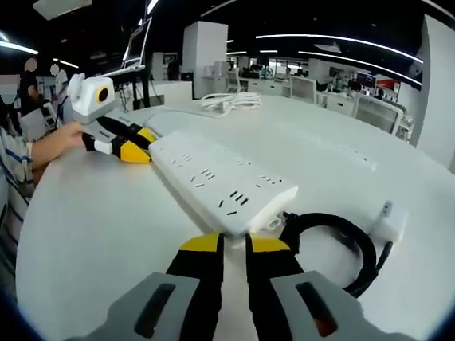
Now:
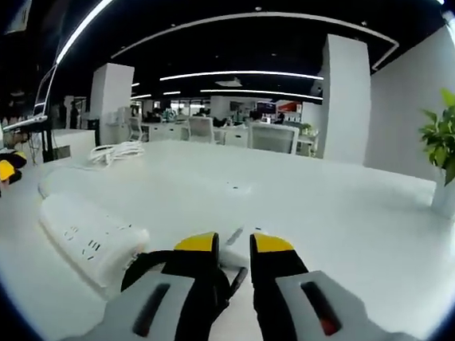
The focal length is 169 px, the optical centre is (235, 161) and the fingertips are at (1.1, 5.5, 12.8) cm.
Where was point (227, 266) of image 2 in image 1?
[376, 238]
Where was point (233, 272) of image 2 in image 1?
[379, 245]
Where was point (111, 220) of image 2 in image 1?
[256, 169]
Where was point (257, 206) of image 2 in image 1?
[385, 184]
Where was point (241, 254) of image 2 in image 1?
[395, 228]
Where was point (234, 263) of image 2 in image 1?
[386, 236]
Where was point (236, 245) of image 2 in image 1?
[390, 218]
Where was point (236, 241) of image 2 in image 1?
[390, 214]
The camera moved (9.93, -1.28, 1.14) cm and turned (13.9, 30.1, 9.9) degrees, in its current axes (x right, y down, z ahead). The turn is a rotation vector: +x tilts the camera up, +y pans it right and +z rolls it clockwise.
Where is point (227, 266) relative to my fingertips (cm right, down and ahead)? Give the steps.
Same point in image 1: (376, 238)
Lens distortion: too large to triangulate
Depth ≈ 14.1 cm
Right of the camera ≈ -0.8 cm
Down from the camera ≈ 10.3 cm
Offset = (right, down, depth) − fingertips = (-0.8, 10.3, 14.1) − (1.1, 5.5, 12.8) = (-1.9, 4.8, 1.3) cm
Between the fingers? no
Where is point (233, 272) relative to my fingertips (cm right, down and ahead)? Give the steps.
Same point in image 1: (379, 245)
Lens distortion: too large to triangulate
Depth ≈ 13.8 cm
Right of the camera ≈ -0.2 cm
Down from the camera ≈ 10.8 cm
Offset = (right, down, depth) − fingertips = (-0.2, 10.8, 13.8) − (1.1, 5.5, 12.8) = (-1.3, 5.3, 1.0) cm
Between the fingers? no
